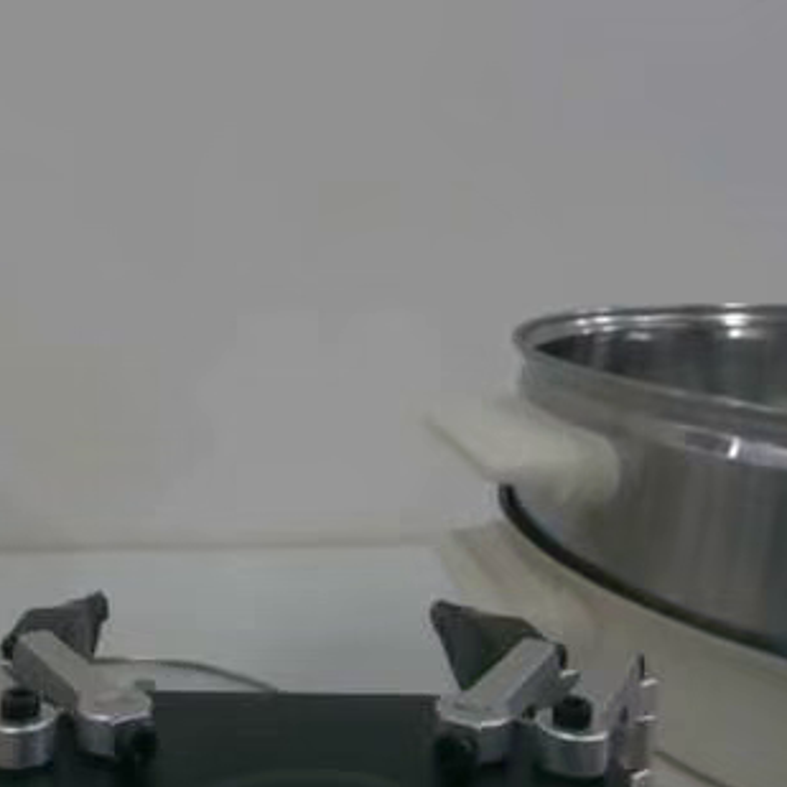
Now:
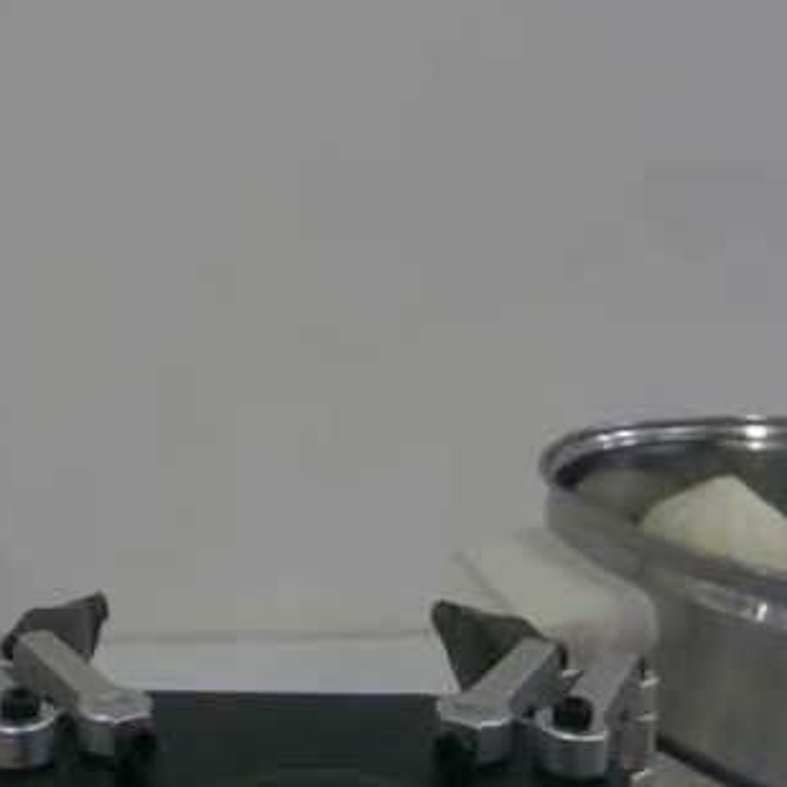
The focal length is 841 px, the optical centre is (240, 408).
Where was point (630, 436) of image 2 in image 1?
[610, 322]
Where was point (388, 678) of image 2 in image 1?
[369, 581]
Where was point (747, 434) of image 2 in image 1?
[727, 322]
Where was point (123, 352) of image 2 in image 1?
[105, 255]
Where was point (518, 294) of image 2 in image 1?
[505, 197]
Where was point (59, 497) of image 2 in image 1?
[42, 403]
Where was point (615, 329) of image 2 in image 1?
[602, 234]
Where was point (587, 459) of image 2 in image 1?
[565, 341]
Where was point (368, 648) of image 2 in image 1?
[350, 553]
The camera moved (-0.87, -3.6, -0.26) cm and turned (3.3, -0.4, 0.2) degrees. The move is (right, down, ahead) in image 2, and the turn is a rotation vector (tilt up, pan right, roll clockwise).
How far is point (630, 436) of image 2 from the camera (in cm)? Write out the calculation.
Match in image 1: (610, 322)
Lens distortion: small
Without the rotation = (610, 322) rotated by (-3.3, 0.4, -0.2) degrees = (615, 369)
Parallax in y = 369 - 436 = -67 px
Pixels from centre = 369 - 408 = -39 px
Depth = (focal length * move down - pixels from centre * move ahead) / parallax = (841 * (-3.6) - (-39) * (-0.26)) / (-67) = (-3027.6 - 10.14) / (-67) = -3037.74 / (-67) = 45.3 cm
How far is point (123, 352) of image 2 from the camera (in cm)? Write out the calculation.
Match in image 1: (105, 255)
Lens distortion: small
Without the rotation = (105, 255) rotated by (-3.3, 0.4, -0.2) degrees = (112, 305)
Parallax in y = 305 - 352 = -47 px
Pixels from centre = 305 - 408 = -103 px
Depth = (focal length * move down - pixels from centre * move ahead) / parallax = (841 * (-3.6) - (-103) * (-0.26)) / (-47) = (-3027.6 - 26.78) / (-47) = -3054.38 / (-47) = 65.0 cm
